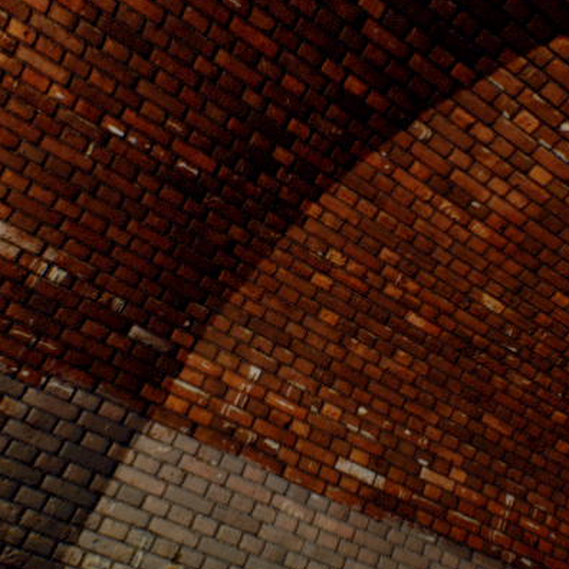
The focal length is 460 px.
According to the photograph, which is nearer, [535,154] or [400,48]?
[400,48]

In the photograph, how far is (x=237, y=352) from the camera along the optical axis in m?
2.93

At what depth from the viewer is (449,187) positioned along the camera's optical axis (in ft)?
9.62

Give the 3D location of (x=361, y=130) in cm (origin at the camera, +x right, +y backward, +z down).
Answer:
(47, -281, -93)

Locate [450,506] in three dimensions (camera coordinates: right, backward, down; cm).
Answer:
(119, -320, 159)

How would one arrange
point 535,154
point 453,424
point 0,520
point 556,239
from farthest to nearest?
point 453,424
point 556,239
point 535,154
point 0,520

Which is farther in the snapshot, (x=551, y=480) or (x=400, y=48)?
(x=551, y=480)

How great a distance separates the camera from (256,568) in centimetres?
272

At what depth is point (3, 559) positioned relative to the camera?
2350 mm

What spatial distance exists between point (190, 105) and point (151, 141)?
1.03ft

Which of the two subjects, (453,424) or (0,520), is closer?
(0,520)

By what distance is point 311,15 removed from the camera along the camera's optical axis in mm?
2541

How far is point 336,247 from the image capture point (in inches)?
120

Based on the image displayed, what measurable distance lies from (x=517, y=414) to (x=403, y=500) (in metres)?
1.13

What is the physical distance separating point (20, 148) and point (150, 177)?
0.72 metres

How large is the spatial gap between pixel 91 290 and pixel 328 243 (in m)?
1.49

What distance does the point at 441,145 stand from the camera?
282 cm

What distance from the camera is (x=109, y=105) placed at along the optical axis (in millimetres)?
2755

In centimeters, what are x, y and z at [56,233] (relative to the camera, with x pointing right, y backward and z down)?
(-132, -274, -29)

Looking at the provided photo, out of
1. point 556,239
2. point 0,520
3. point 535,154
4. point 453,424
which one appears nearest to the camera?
point 0,520

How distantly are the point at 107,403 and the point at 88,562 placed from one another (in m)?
0.84

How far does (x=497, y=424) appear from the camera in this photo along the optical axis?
3379 millimetres

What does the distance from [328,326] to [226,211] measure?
1.01m
